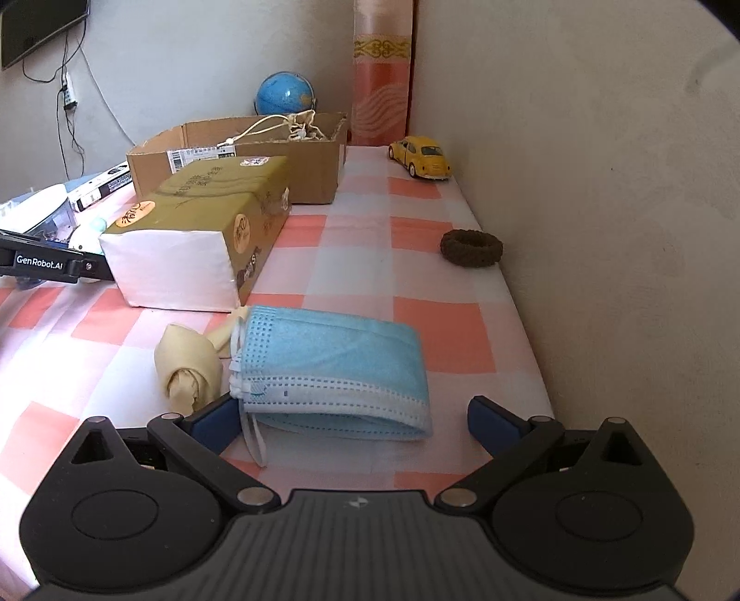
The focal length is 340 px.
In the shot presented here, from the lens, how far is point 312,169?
289 millimetres

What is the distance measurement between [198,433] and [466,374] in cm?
13.1

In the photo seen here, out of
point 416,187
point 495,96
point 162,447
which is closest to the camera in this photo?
point 162,447

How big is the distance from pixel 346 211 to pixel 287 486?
0.246m

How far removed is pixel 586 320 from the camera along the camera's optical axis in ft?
0.478

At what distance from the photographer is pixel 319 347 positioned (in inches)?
5.35

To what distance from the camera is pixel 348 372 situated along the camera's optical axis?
0.422 feet

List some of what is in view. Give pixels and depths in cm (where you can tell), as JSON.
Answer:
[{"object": "dark brown knitted hair ring", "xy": [472, 248]}, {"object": "crumpled cream cloth", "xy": [188, 365], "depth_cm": 13.7}]

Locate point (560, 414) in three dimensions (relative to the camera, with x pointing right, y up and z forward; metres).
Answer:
(0.107, -0.052, 0.155)

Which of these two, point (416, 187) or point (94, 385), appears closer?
point (94, 385)

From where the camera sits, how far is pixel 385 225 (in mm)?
286

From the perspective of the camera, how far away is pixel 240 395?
0.119 meters

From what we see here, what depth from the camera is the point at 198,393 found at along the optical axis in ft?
0.448

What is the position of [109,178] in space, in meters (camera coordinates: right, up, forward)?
(-0.370, 0.206, 0.383)

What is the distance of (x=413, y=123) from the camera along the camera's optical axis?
0.733m

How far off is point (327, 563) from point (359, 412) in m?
0.075

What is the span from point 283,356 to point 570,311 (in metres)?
0.147

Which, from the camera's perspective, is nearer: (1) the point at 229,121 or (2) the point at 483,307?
(2) the point at 483,307
